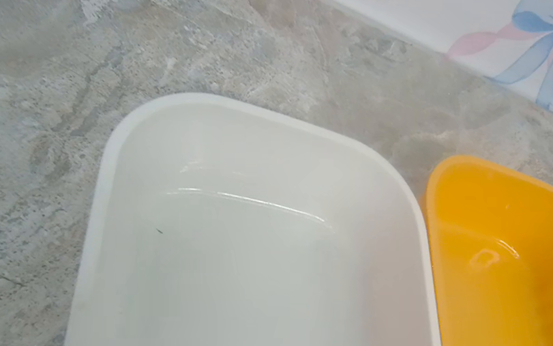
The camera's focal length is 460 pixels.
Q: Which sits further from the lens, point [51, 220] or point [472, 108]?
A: point [472, 108]
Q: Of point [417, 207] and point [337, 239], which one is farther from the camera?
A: point [337, 239]
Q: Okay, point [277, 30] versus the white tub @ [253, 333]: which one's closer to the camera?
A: white tub @ [253, 333]
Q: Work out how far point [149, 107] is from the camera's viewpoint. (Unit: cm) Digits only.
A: 22.6
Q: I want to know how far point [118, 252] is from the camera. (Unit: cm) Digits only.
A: 25.2
